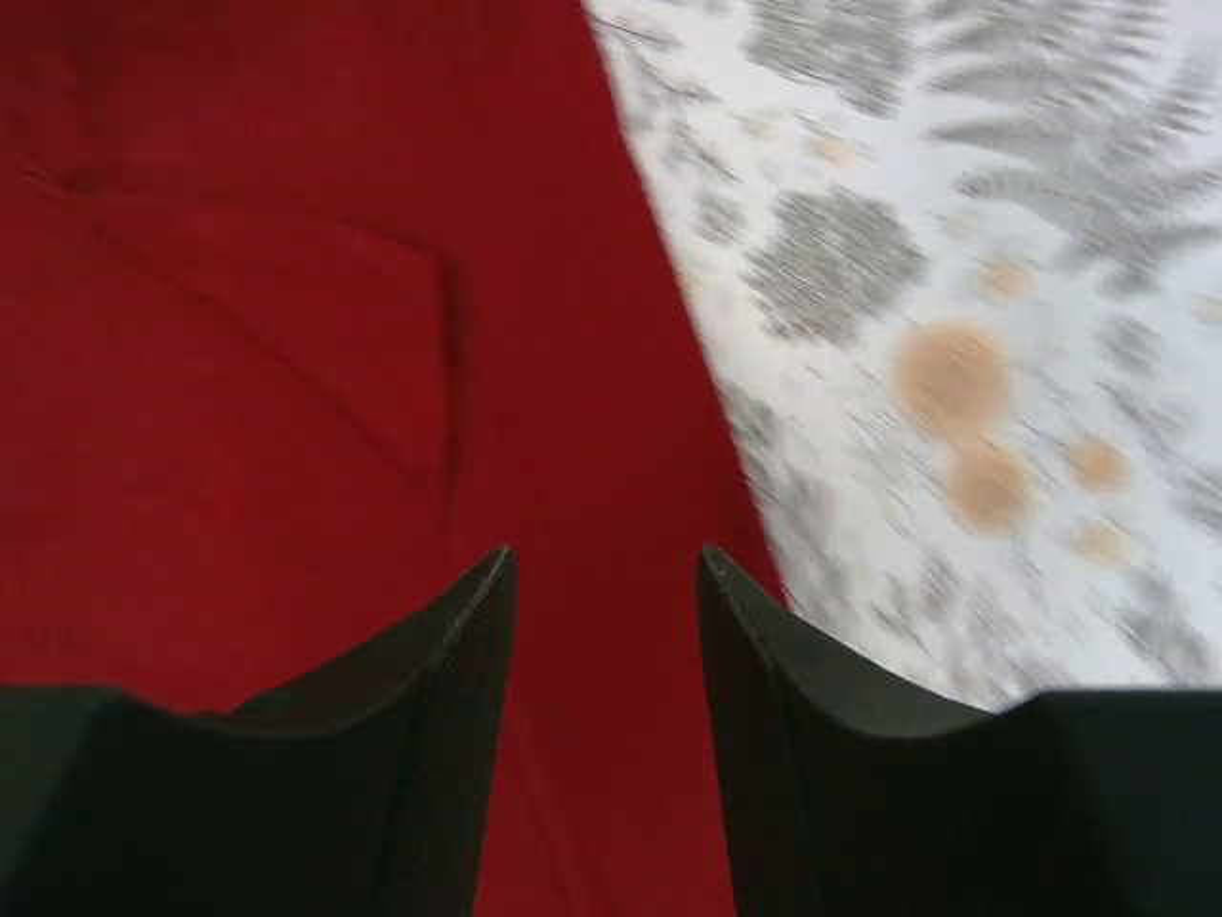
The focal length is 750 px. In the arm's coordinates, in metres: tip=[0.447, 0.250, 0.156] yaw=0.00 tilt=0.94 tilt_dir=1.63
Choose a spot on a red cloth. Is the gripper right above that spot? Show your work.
Red cloth: pixel (346, 329)
Where the gripper would land: (639, 542)
Offset right in the picture ≈ -0.113 m
Offset up in the picture ≈ 0.082 m
Picture right, in the arm's axes = (cos(yaw), sin(yaw)) = (cos(0.00), sin(0.00)) = (1.000, 0.000)
Picture up, in the arm's axes = (-sin(yaw), cos(yaw)) = (0.000, 1.000)
Move = offset right × picture right + offset up × picture up = -0.113 × (1.000, 0.000) + 0.082 × (0.000, 1.000) = (-0.113, 0.082) m
New position = tip + move = (0.447, 0.250) + (-0.113, 0.082) = (0.334, 0.332) m
Length of the move = √((-0.113)² + 0.082²) = 0.140 m
Lined up (within 0.02 m)? 0.140 ≥ 0.02, so no
